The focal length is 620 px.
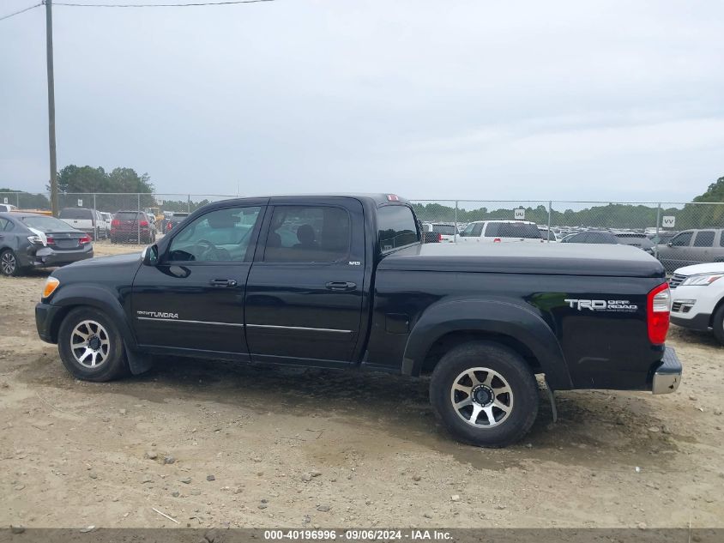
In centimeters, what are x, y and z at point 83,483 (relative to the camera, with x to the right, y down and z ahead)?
(-174, 133, 389)

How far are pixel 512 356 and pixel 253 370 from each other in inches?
120

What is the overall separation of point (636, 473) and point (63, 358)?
507 cm

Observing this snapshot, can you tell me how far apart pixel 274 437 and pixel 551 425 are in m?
2.23

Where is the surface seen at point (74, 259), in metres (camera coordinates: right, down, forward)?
(-6.64, -0.28, 14.32)

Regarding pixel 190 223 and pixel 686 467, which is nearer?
pixel 686 467

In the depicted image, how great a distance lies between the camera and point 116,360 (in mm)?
5767

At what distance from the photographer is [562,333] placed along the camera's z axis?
170 inches

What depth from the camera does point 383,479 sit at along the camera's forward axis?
4.02 metres

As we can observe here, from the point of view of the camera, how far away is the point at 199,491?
381 centimetres

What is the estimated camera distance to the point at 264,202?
5.37m

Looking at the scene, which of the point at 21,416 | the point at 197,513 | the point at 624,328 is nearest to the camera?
the point at 197,513

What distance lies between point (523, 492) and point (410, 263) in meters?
1.79

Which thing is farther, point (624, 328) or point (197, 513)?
point (624, 328)

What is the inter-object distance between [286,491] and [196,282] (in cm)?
219

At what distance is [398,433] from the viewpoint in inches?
189

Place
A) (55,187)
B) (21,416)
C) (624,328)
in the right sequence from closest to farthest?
(624,328) < (21,416) < (55,187)

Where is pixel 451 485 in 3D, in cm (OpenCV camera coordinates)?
(57, 135, 392)

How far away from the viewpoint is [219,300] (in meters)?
5.25

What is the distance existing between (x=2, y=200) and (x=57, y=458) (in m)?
33.5

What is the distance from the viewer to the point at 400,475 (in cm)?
406

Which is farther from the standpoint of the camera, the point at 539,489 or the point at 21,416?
the point at 21,416

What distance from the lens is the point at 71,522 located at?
11.2 feet
